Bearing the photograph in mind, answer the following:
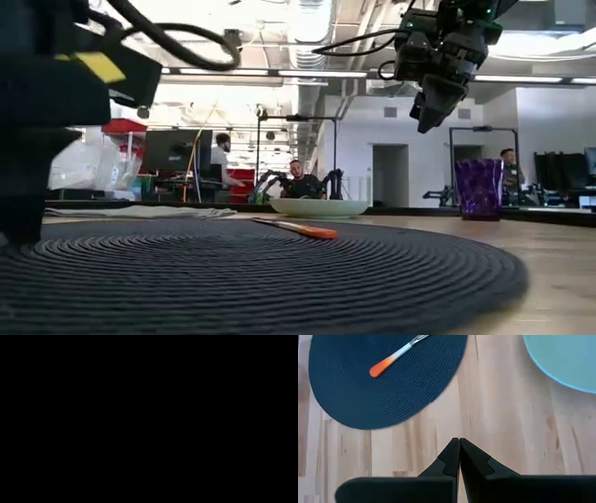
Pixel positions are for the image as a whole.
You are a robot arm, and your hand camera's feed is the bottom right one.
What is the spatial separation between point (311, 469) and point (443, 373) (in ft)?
1.127

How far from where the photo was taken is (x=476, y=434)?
234 mm

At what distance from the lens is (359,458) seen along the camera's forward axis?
0.290m

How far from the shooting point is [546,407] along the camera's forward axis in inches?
8.34

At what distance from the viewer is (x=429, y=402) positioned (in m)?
0.261

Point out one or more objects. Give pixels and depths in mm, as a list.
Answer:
- mat (368, 386): 301 mm

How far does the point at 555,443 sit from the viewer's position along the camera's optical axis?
0.204 metres

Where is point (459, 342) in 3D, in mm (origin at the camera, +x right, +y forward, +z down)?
(24, 258, -131)

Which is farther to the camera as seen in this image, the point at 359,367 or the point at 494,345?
the point at 359,367

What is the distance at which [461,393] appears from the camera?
248mm

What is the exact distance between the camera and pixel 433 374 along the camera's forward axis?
265mm

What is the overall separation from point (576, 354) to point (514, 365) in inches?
2.98

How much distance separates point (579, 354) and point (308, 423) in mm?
518

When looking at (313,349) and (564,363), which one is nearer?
(564,363)

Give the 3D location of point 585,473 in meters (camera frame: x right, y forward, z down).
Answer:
(0.177, 0.191, 0.068)

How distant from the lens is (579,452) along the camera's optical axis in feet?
0.641

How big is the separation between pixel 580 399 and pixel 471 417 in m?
0.147
